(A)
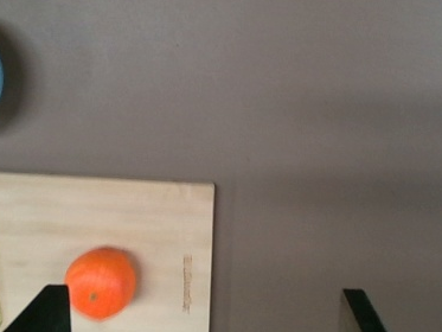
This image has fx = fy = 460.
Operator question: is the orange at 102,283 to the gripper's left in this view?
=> Yes.
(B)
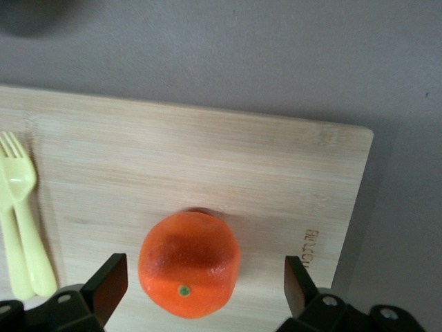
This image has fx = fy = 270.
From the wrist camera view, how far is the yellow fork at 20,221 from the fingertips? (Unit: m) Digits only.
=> 0.175
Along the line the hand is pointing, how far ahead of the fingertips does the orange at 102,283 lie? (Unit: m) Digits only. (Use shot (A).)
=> 0.301
